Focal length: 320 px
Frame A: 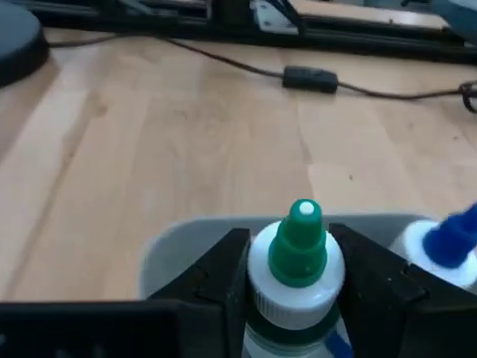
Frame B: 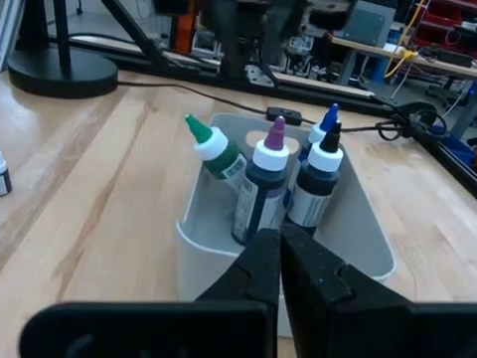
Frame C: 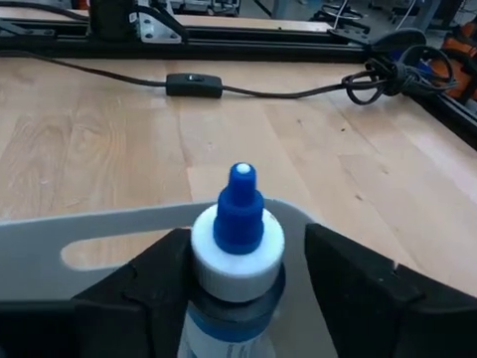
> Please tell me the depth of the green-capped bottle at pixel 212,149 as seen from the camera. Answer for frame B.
About 271 mm from the camera.
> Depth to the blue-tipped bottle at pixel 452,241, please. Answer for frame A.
Roughly 97 mm from the viewpoint.
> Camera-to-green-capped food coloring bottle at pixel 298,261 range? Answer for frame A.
76 mm.
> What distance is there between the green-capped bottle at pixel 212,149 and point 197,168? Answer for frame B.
It comes to 119 mm.
